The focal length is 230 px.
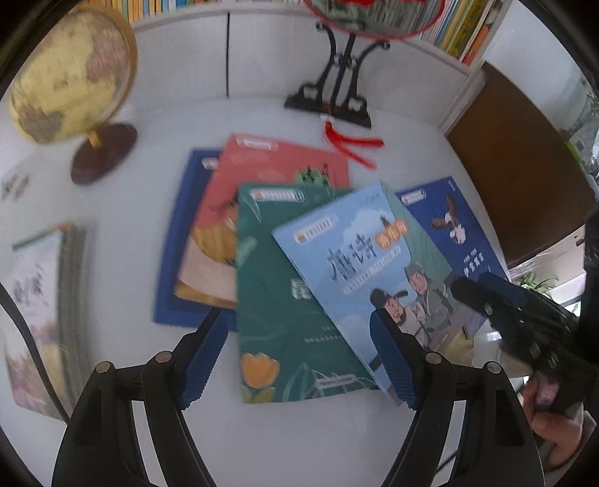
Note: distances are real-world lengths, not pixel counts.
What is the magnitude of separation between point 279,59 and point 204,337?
0.41m

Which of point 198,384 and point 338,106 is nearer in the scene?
point 198,384

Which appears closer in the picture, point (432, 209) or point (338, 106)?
point (432, 209)

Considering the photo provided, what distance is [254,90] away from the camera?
34.1cm

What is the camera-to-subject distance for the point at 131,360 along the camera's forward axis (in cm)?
16.4

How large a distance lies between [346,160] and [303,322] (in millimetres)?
224

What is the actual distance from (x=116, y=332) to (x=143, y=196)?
0.17 metres

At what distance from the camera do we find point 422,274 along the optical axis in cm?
23.9

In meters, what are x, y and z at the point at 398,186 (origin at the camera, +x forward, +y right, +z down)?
(0.310, 0.150, -0.093)

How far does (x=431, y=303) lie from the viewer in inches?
8.97

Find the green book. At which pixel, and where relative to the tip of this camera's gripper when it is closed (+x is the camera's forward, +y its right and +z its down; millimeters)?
(277,299), offset (73, -18, 11)

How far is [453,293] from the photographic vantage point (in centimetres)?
13.9

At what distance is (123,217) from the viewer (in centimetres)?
22.2

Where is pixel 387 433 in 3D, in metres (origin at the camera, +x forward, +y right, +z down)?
(0.173, 0.096, 0.197)

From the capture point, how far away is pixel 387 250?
24.0cm

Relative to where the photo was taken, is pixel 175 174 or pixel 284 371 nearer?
pixel 284 371

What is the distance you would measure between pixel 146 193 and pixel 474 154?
0.61 metres

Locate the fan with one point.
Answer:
(374, 14)

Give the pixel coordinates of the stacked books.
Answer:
(40, 311)

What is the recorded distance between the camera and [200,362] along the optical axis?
78mm
